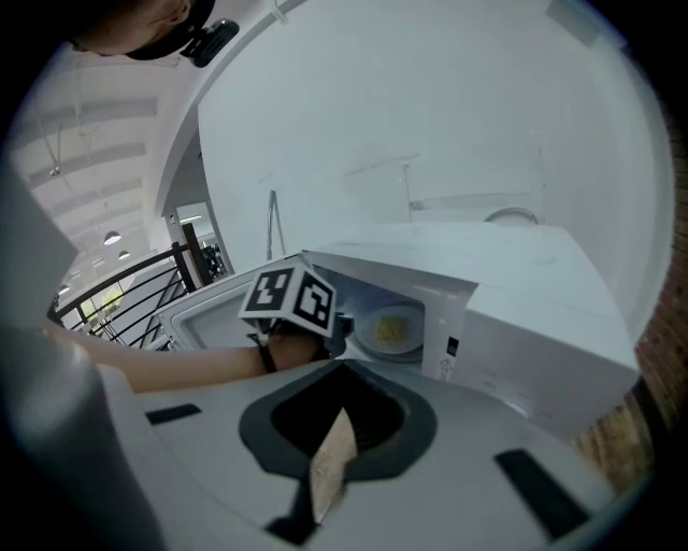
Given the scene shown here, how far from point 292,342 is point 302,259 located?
223 mm

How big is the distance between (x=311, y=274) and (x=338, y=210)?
0.536 metres

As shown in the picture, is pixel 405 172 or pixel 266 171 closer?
pixel 405 172

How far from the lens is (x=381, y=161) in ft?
1.633

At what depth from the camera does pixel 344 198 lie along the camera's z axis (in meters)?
0.608

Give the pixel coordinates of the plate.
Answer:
(391,328)

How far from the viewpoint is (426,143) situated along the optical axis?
0.412 m

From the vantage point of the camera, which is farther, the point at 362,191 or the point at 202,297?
the point at 362,191

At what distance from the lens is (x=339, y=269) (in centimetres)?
26.3

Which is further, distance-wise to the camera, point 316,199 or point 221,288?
point 316,199

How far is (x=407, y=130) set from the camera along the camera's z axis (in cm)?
41.5

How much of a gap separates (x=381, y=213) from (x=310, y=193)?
323 millimetres

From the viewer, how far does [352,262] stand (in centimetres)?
21.8

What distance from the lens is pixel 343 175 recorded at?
57.1 cm

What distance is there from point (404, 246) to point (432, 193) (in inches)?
16.17

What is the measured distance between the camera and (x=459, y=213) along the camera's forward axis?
1.080ft

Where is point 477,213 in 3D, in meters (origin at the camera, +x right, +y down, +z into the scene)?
(0.297, -0.142, 0.292)

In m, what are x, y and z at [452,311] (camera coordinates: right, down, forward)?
(0.085, 0.027, 0.115)
